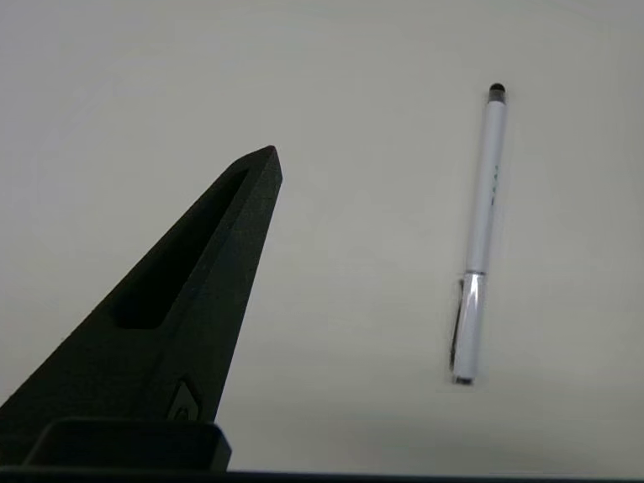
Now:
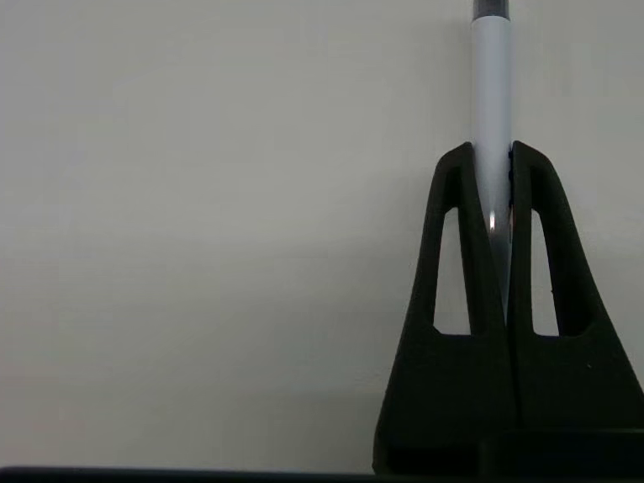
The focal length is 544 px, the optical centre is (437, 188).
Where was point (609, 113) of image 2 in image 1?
[559, 174]
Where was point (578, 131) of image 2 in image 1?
[540, 183]
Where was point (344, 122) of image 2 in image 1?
[398, 166]
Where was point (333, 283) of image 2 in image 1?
[383, 260]
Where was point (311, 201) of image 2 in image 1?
[375, 211]
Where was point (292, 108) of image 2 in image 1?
[369, 155]
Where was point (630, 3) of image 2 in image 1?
[580, 108]
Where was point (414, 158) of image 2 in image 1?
[438, 191]
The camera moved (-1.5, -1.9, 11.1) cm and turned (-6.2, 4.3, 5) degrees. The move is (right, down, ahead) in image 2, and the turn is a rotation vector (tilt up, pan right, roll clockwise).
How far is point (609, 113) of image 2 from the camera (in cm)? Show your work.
In image 1: (559, 174)
Lens distortion: small
With the camera's turn undone = (559, 174) rotated by (6.2, -4.3, -5) degrees = (513, 107)
Disparity in x = 513 − 609 = -96 px
Pixels from centre = 513 − 437 = 76 px
Depth = (focal length × move right − pixels from centre × move ahead) ÷ disparity = (544 × (-1.5) − 76 × 11.1) ÷ (-96) = (-816 − 843.6) ÷ (-96) = -1659.6 ÷ (-96) = 17.3 cm
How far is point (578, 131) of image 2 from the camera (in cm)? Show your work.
In image 1: (540, 183)
Lens distortion: small
With the camera's turn undone = (540, 183) rotated by (6.2, -4.3, -5) degrees = (495, 117)
Disparity in x = 495 − 578 = -83 px
Pixels from centre = 495 − 437 = 58 px
Depth = (focal length × move right − pixels from centre × move ahead) ÷ disparity = (544 × (-1.5) − 58 × 11.1) ÷ (-83) = (-816 − 643.8) ÷ (-83) = -1459.8 ÷ (-83) = 17.6 cm
